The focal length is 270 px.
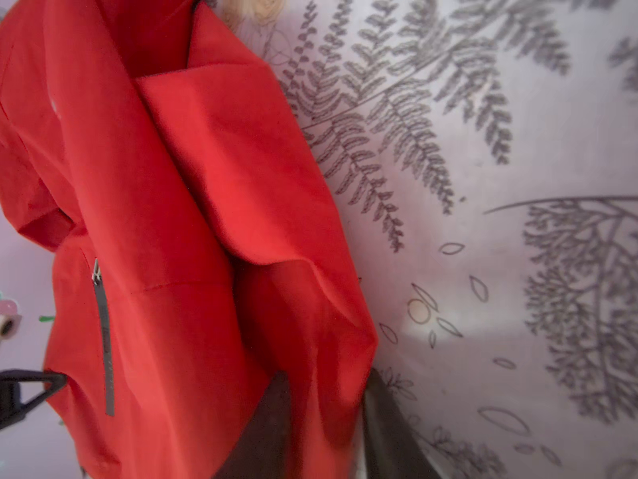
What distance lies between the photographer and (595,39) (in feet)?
0.18

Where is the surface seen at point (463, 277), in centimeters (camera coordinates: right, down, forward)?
(4.0, 1.0, 7.4)

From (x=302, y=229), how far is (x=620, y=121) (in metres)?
0.08

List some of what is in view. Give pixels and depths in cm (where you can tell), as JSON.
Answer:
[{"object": "pocket zipper", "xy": [105, 340]}, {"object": "bench", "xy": [525, 165], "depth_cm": 6.3}]

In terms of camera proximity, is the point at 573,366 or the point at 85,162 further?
the point at 85,162

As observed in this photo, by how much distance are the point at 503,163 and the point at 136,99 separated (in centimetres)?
12.6

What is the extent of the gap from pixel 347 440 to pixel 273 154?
90 mm

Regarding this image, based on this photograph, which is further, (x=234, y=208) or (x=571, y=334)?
(x=234, y=208)

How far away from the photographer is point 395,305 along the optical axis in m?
0.09

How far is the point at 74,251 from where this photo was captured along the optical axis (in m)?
0.27

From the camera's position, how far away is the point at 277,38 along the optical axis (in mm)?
111

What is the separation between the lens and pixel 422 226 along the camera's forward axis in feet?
0.27

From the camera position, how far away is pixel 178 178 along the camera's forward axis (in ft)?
0.34

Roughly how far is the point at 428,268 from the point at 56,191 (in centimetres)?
32.8

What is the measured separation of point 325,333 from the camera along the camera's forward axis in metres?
0.09

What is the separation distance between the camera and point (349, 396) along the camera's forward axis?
82 mm

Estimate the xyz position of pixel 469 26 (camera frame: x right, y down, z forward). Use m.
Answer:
(0.039, -0.052, 0.069)
